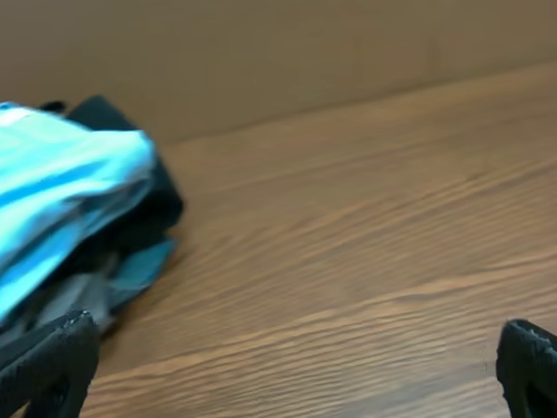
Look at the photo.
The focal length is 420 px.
Q: Which way should the end effector shift to line up with the cloth at pixel (9, 182), left or right?
(A) right
(B) left
A: B
Q: how far ahead of the gripper tips is the cloth at pixel (9, 182) along its axis
(A) 225 millimeters
(B) 157 millimeters
(C) 321 millimeters
A: B
